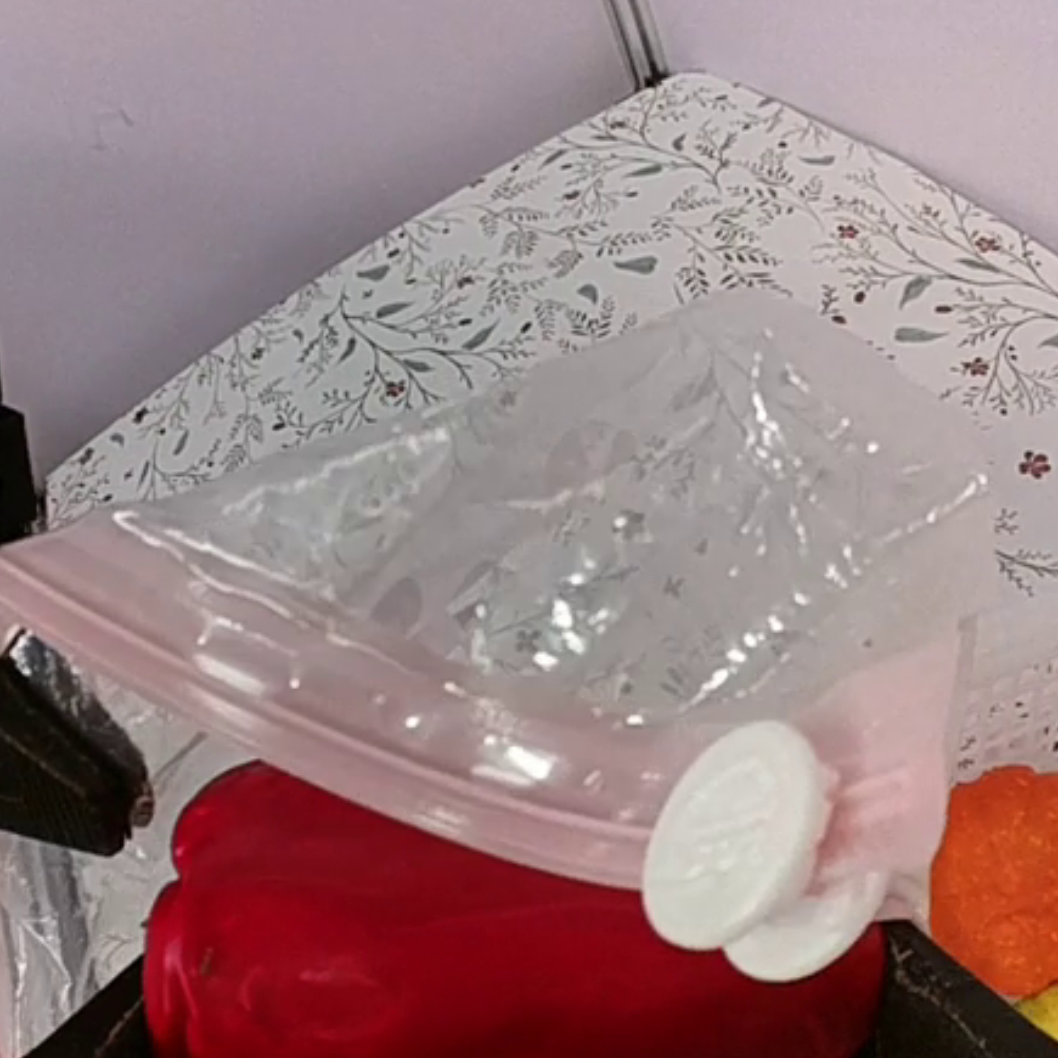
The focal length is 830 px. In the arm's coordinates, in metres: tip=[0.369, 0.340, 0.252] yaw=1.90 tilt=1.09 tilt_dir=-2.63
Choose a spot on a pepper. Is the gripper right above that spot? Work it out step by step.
Pepper: at (353, 966)
Going straight down, the gripper lands at: (538, 962)
Error right in the picture ≈ -0.006 m
Error up in the picture ≈ -0.004 m
Picture right, in the arm's axes = (cos(yaw), sin(yaw)) = (cos(1.90), sin(1.90)) = (-0.323, 0.946)
Picture up, in the arm's axes = (-sin(yaw), cos(yaw)) = (-0.946, -0.323)
Move = error right * picture right + error up * picture up = -0.006 * (-0.323, 0.946) + (-0.004) * (-0.946, -0.323) = (0.006, -0.004) m
Target = tip + move = (0.369, 0.340) + (0.006, -0.004) = (0.375, 0.336) m
Distance to move = sqrt(0.006^2 + (-0.004)^2) = 0.007 m
Lined up (within 0.02 m)? 0.007 < 0.02, so yes
